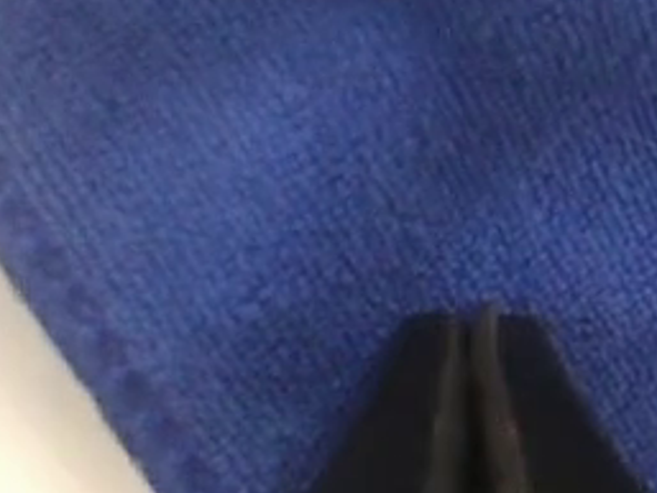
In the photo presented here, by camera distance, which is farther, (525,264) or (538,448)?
(525,264)

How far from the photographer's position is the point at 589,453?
0.091 metres

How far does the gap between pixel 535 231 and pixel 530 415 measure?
0.022 metres

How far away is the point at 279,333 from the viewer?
0.361 feet

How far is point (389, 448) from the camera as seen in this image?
0.304ft

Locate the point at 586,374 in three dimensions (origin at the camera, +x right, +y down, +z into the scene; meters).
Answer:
(0.023, 0.012, 0.115)

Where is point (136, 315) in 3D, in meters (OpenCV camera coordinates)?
(-0.016, 0.005, 0.107)

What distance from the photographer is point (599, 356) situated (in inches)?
4.53

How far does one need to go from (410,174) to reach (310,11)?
0.055 ft

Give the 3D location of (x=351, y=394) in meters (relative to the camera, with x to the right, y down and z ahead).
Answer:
(0.002, 0.013, 0.112)

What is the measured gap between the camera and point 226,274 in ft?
0.353

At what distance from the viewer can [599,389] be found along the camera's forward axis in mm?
116

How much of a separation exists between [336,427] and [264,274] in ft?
0.050

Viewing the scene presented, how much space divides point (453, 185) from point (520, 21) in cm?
1.6

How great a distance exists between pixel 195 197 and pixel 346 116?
0.014m

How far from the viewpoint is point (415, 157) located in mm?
109

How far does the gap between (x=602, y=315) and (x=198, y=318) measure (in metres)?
0.036

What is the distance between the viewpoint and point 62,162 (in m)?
0.105

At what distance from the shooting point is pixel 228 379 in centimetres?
10.9
